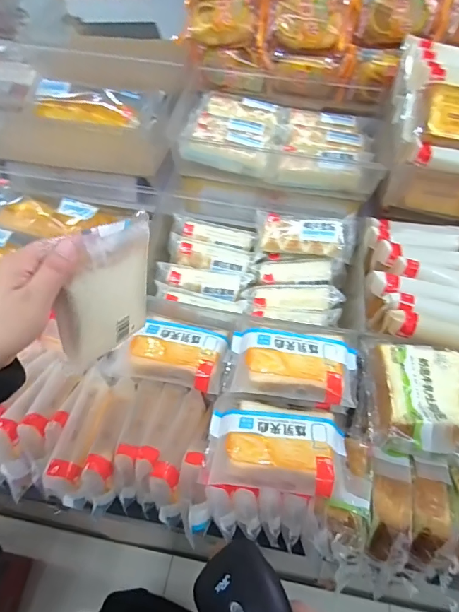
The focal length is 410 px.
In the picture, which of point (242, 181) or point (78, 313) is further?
point (242, 181)

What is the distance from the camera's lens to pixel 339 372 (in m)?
0.442

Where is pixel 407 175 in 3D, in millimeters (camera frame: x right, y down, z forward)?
(238, -174, 548)

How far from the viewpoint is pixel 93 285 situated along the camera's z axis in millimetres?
350

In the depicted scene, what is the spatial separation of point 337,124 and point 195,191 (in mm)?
248

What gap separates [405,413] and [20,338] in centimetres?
35.1

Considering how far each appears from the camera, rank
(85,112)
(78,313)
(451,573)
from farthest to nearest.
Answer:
(85,112) → (451,573) → (78,313)

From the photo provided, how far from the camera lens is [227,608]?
29.6 centimetres

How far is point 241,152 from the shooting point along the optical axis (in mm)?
573

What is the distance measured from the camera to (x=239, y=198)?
61.9 cm

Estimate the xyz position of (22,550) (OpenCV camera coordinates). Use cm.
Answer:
(-60.2, 71.3, 119.8)

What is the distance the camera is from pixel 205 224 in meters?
0.646

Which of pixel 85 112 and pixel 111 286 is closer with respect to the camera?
pixel 111 286

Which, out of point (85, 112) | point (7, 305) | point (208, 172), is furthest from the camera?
point (85, 112)

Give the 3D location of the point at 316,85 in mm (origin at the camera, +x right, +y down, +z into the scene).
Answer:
(137, -350, 652)

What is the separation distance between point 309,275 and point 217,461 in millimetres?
314

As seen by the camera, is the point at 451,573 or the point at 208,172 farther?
the point at 208,172

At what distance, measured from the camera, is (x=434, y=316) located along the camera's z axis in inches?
20.70

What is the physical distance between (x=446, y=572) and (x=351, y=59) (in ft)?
2.194

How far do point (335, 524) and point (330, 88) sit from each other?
0.614 metres

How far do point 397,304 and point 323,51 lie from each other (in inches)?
16.23

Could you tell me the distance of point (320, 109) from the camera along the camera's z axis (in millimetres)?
678

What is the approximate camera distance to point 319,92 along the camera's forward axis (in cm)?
66.1
